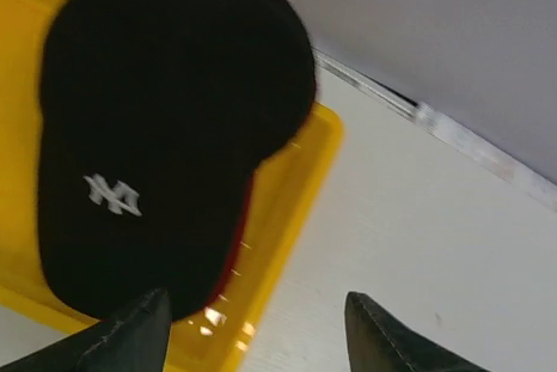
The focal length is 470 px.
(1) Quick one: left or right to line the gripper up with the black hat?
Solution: left
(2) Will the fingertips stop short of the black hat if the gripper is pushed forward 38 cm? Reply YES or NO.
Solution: NO
